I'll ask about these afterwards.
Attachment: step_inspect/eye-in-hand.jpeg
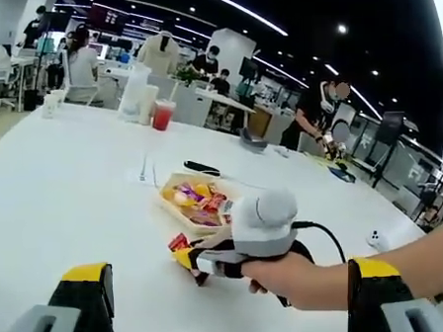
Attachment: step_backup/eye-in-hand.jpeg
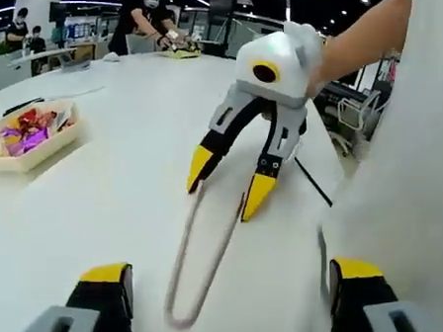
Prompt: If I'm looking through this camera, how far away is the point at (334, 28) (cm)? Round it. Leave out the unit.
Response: 430

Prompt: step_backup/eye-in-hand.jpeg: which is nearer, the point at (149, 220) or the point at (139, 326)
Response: point at (139, 326)

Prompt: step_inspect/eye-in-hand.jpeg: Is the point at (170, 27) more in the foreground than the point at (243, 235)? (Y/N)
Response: N.

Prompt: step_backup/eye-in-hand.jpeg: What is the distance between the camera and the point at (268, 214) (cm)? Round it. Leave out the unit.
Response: 21

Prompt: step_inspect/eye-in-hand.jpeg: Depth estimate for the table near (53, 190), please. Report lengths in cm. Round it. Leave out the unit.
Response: 33

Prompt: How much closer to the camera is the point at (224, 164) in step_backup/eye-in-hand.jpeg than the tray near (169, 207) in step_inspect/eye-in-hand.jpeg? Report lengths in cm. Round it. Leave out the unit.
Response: 15

